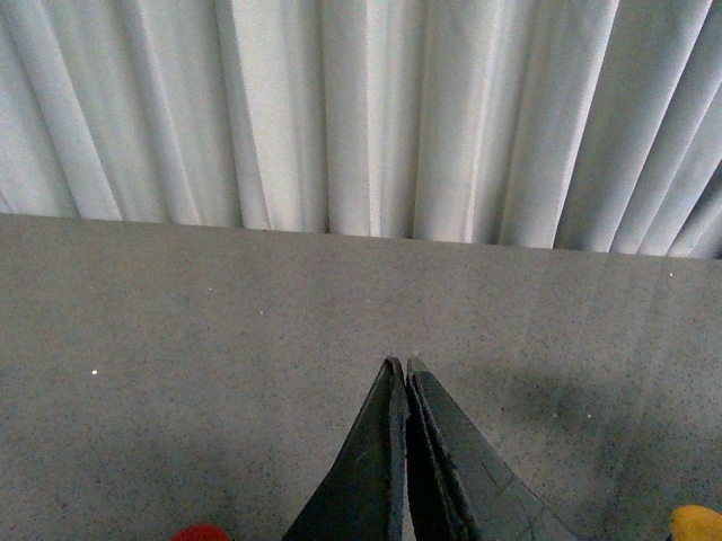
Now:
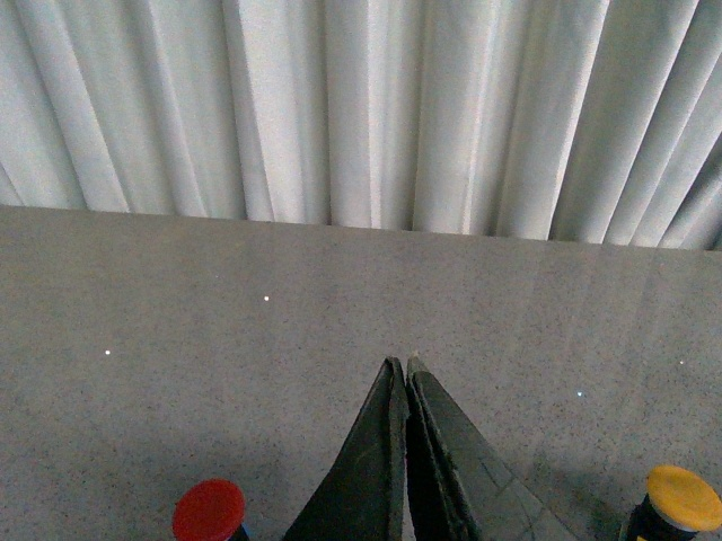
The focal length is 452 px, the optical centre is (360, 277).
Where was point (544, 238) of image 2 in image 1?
[549, 247]
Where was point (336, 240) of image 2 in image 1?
[334, 249]
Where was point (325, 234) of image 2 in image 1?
[323, 243]
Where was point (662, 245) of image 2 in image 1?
[671, 253]
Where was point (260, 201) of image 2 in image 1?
[256, 208]
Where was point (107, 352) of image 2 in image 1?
[94, 371]
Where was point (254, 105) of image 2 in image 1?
[249, 110]
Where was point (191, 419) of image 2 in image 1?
[180, 446]
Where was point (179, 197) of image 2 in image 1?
[173, 204]
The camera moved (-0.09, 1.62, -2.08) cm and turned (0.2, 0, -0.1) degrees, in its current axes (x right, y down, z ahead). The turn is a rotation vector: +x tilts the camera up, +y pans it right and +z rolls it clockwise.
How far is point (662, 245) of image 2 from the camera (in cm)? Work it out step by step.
In image 1: (671, 253)
Lens distortion: small
Without the rotation = (671, 253) rotated by (-0.2, 0, 0.1) degrees = (671, 255)
Disparity in y = 255 − 245 = 10 px
Pixels from centre = 255 − 277 = -22 px
Depth = (focal length × move down − pixels from centre × move ahead) / disparity = (452 × 1.62 − (-22) × (-2.08)) / 10 = (732.24 − 45.76) / 10 = 686.48 / 10 = 68.6 cm
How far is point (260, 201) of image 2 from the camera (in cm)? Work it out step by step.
In image 1: (256, 208)
Lens distortion: small
Without the rotation = (256, 208) rotated by (-0.2, 0, 0.1) degrees = (256, 209)
Disparity in y = 209 − 201 = 8 px, too small to triangulate
Depth by eye ≈ 68.5 cm
